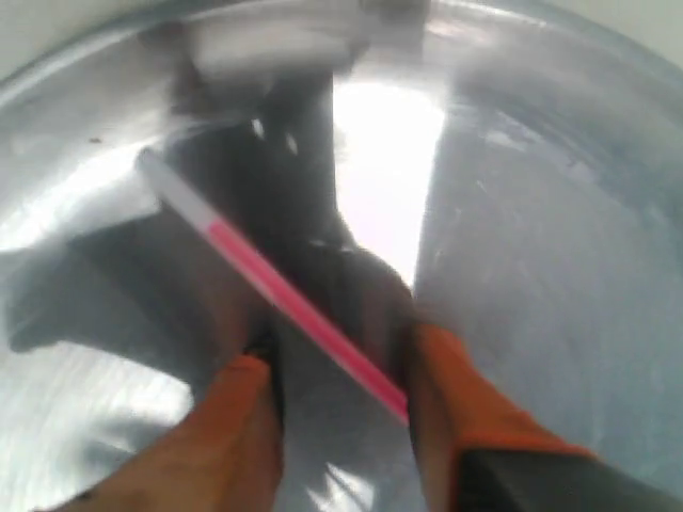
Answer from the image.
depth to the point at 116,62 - 3.9 in.
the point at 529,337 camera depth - 4.8 in.
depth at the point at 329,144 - 4.4 in.
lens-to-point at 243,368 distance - 3.9 in.
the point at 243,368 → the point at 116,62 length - 2.4 in.
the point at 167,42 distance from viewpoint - 3.8 in.
